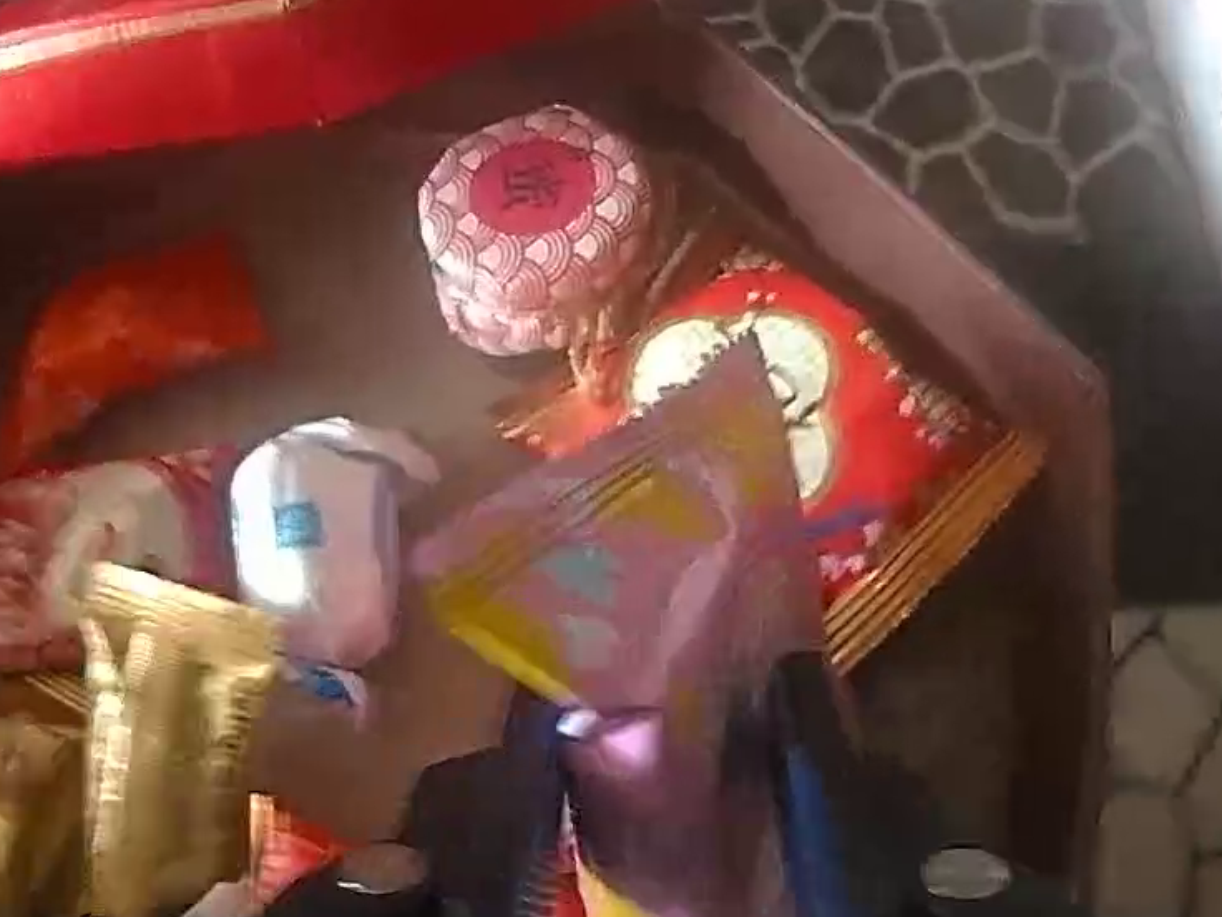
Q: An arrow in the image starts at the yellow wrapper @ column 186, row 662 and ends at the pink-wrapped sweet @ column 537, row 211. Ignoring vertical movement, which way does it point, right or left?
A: right
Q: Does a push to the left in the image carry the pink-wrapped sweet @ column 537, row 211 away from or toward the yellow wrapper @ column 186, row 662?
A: toward
